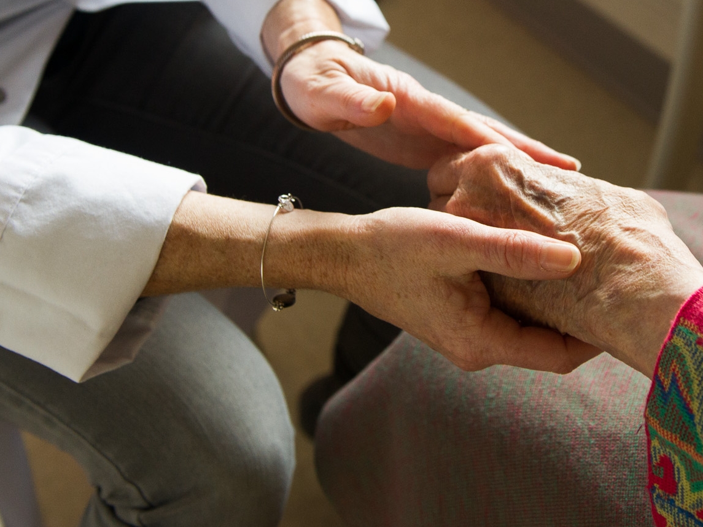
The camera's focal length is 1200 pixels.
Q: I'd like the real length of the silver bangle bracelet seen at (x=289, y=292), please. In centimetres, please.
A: Approx. 6.4 centimetres.
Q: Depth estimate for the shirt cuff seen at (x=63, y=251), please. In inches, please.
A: Approx. 24.1 inches.
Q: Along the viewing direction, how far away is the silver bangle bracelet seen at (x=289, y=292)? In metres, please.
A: Approx. 0.668 metres.
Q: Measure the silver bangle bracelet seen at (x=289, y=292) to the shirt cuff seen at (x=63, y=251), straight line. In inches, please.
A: Approx. 4.8 inches.
